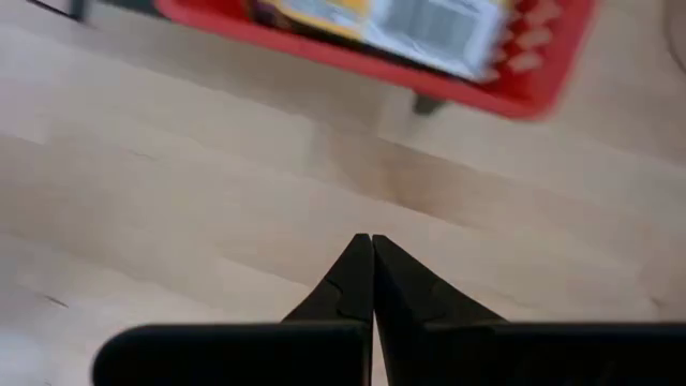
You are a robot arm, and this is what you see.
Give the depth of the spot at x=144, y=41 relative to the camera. about 29.5 cm
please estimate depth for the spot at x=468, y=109 about 27.6 cm
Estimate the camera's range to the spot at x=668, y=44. about 25.7 cm
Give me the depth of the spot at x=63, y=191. about 32.0 cm
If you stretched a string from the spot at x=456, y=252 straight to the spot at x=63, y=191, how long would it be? about 35.7 cm
